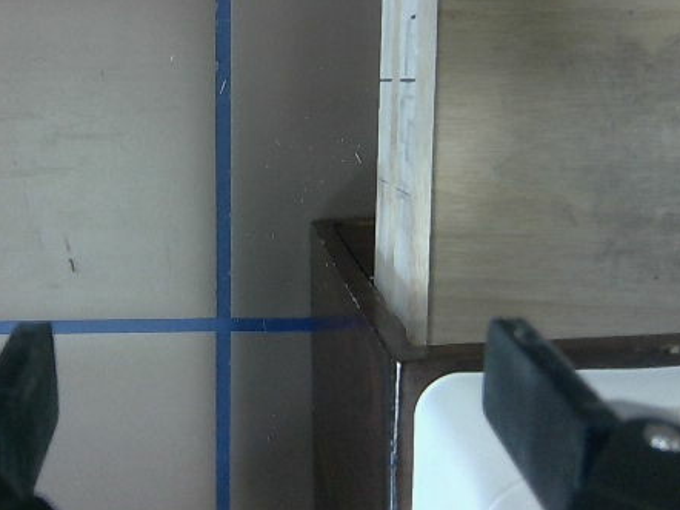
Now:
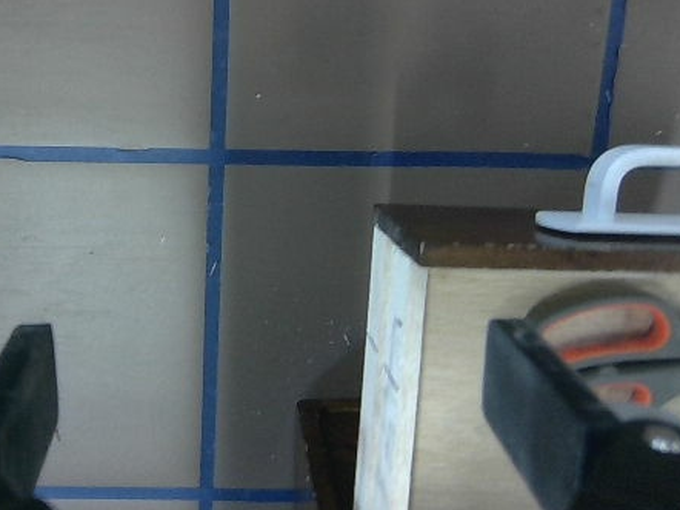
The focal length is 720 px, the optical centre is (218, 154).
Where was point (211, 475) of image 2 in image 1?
[228, 304]
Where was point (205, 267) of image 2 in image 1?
[215, 84]
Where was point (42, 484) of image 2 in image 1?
[56, 320]
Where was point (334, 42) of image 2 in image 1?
out of view
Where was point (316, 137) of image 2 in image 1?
out of view
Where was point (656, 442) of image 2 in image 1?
on the gripper
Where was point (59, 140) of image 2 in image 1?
out of view
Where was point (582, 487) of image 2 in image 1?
on the gripper
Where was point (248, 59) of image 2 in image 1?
out of view
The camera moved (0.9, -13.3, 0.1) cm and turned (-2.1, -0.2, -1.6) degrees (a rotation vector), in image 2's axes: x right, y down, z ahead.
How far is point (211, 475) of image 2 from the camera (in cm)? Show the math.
Match in image 1: (228, 304)
Lens distortion: small
Corrected for the turn = (228, 304) rotated by (2.1, 0.2, 1.6) degrees = (227, 277)
Shift in y = 277 − 475 = -198 px
Pixels from centre = 277 − 154 = 123 px
Depth = (focal length × move down − pixels from centre × move ahead) / shift = (720 × (-13.3) − 123 × 0.1) / (-198) = (-9576 − 12.3) / (-198) = -9588.3 / (-198) = 48.4 cm
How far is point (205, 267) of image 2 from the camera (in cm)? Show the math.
Match in image 1: (215, 84)
Lens distortion: small
Corrected for the turn = (215, 84) rotated by (2.1, 0.2, 1.6) degrees = (220, 57)
Shift in y = 57 − 267 = -210 px
Pixels from centre = 57 − 154 = -97 px
Depth = (focal length × move down − pixels from centre × move ahead) / shift = (720 × (-13.3) − (-97) × 0.1) / (-210) = (-9576 − (-9.7)) / (-210) = -9566.3 / (-210) = 45.6 cm
